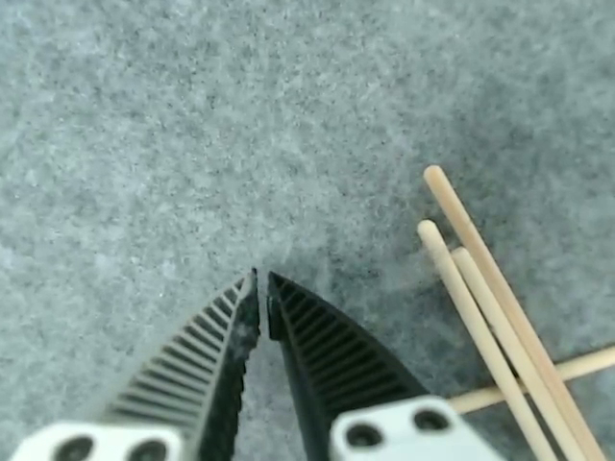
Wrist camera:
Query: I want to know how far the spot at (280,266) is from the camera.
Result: It's roughly 5.3in from the lens.
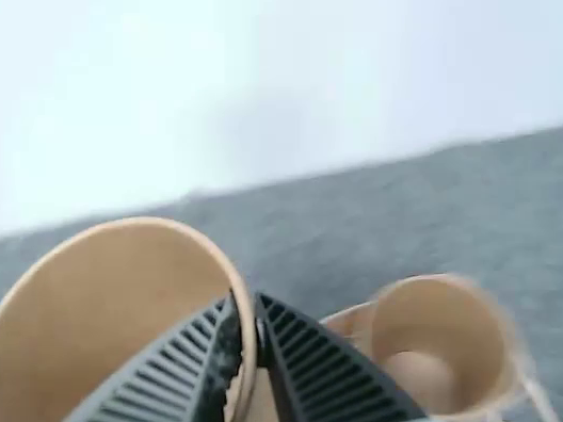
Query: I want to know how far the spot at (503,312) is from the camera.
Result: It's roughly 16.4in from the lens.
